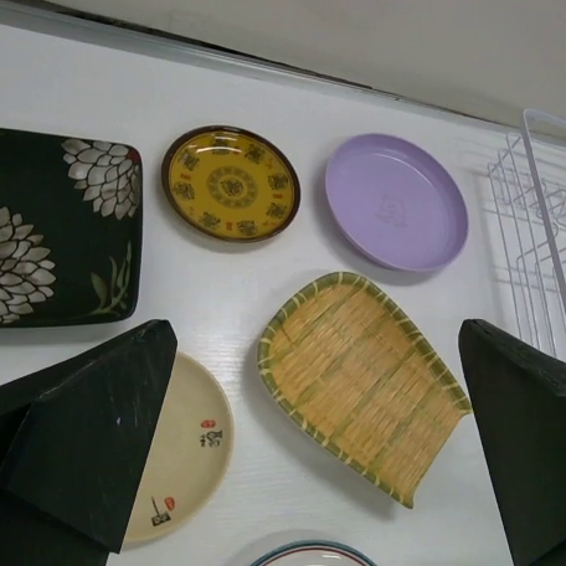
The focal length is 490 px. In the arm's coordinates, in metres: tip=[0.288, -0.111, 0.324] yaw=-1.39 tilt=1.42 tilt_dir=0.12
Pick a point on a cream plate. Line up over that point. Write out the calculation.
Cream plate: pixel (194, 438)
Where the gripper would land: (188, 466)
Error right in the picture: about 0.002 m
Error up in the picture: about 0.022 m
Picture right, in the arm's axes = (cos(yaw), sin(yaw)) = (cos(-1.39), sin(-1.39)) = (0.180, -0.984)
Picture up, in the arm's axes = (-sin(yaw), cos(yaw)) = (0.984, 0.180)
Move = error right * picture right + error up * picture up = 0.002 * (0.180, -0.984) + 0.022 * (0.984, 0.180) = (0.022, 0.002) m
Goal = tip + move = (0.288, -0.111) + (0.022, 0.002) = (0.310, -0.109) m
Length of the move = sqrt(0.022^2 + 0.002^2) = 0.022 m
Lined up already (within 0.02 m)? 0.022 >= 0.02, so no
